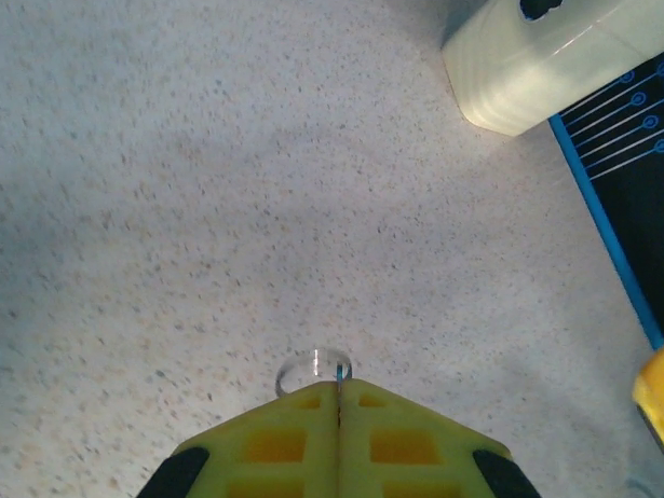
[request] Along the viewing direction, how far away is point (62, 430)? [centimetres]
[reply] 18.9cm
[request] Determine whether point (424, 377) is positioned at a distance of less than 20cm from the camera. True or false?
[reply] false
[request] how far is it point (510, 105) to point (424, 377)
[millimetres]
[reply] 316mm
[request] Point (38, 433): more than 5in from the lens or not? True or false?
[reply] true
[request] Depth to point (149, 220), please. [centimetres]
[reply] 24.5cm
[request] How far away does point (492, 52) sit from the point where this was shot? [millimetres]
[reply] 437mm
